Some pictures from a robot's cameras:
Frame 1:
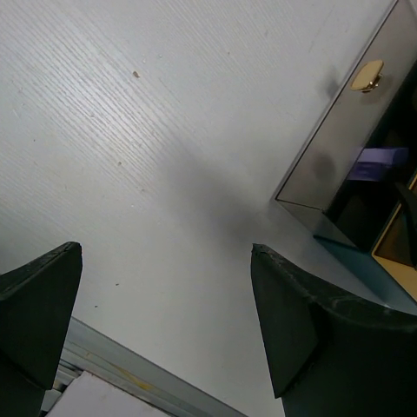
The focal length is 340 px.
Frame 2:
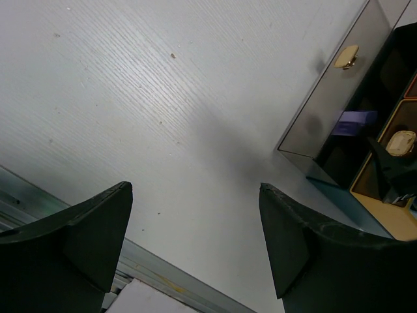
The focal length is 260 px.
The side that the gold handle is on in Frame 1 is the right.
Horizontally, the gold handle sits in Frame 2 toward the right.
